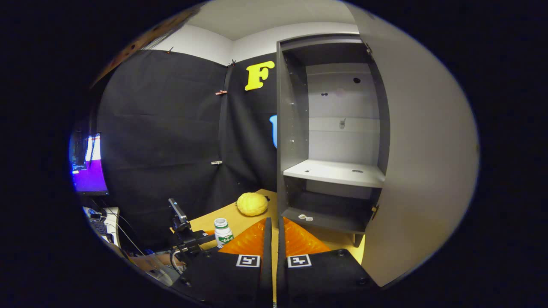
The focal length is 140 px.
> camera to point 272,98 distance pls
Measure in metres. Tell me briefly.
Point 272,98 sits 0.83 m from the camera.
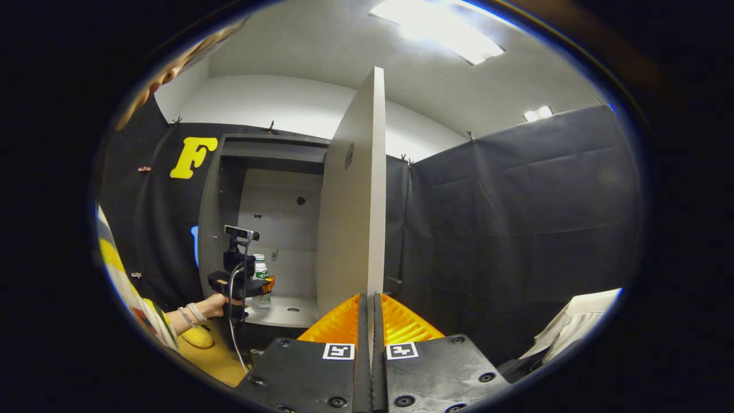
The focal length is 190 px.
> camera to point 283,248 distance pls
Measure in metres. Tell me briefly.
Point 283,248 sits 0.64 m from the camera.
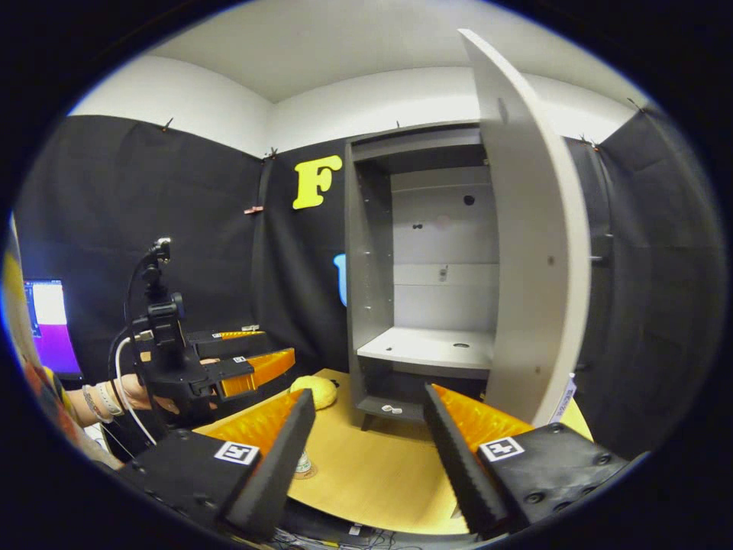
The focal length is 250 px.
> camera to point 349,199 distance pls
Measure in metres. Tell me briefly.
Point 349,199 sits 0.55 m from the camera.
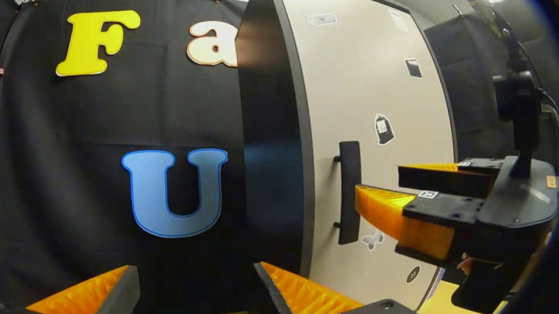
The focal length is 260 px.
> camera to point 283,141 distance pls
Measure in metres. Tell me briefly.
Point 283,141 sits 0.37 m from the camera.
